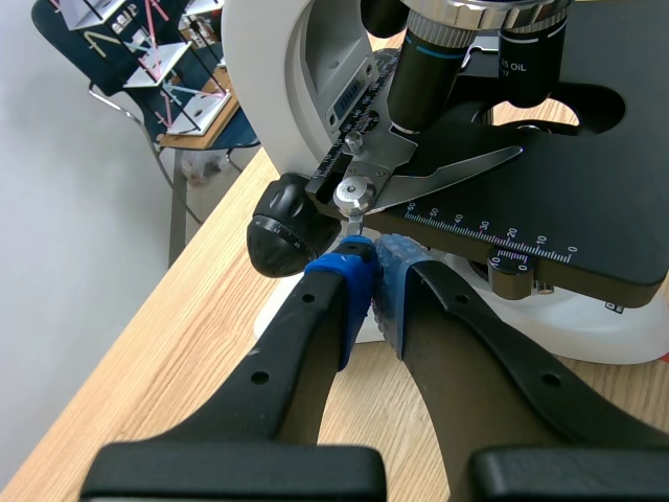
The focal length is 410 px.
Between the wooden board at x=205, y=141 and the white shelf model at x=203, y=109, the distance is 0.13 m.
